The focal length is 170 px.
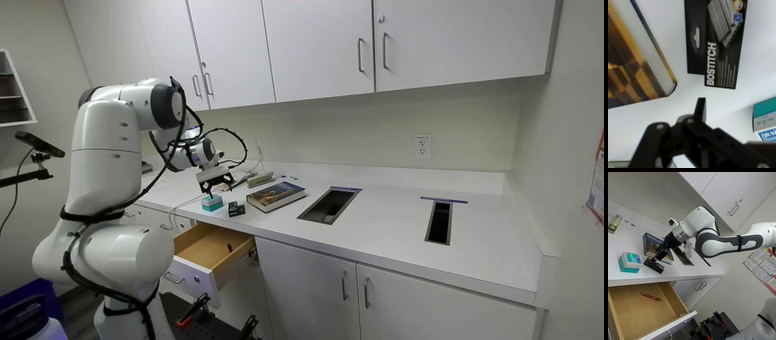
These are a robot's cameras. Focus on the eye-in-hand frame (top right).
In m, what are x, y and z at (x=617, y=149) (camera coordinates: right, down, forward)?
(-0.165, 0.148, 0.417)

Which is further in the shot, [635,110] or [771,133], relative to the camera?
[635,110]

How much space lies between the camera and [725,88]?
241 millimetres

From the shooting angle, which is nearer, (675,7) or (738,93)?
(675,7)

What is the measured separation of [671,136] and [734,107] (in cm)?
17.3

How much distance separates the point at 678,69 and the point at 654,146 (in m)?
0.172

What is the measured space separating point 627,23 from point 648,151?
16.0cm

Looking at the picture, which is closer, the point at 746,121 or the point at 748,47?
the point at 748,47

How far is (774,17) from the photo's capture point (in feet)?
0.602

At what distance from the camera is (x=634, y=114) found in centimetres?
33.6

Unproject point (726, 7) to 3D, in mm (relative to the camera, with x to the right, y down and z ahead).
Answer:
(38, -83, 183)

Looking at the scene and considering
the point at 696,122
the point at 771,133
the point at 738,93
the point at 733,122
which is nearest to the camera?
the point at 696,122

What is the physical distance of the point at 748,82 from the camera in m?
0.237

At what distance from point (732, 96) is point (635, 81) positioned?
0.136 m

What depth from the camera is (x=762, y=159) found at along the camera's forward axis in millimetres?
70

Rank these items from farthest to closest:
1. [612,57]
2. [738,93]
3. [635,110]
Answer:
[635,110]
[738,93]
[612,57]

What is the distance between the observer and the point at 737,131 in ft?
0.971

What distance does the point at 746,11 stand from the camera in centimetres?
18.4

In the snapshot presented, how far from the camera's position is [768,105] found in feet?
0.759

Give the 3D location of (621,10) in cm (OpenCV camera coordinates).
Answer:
(-7.5, -7.9, 20.1)

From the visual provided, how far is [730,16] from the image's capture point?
18.6 centimetres

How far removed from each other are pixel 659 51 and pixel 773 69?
0.158m

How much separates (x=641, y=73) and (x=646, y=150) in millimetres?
148
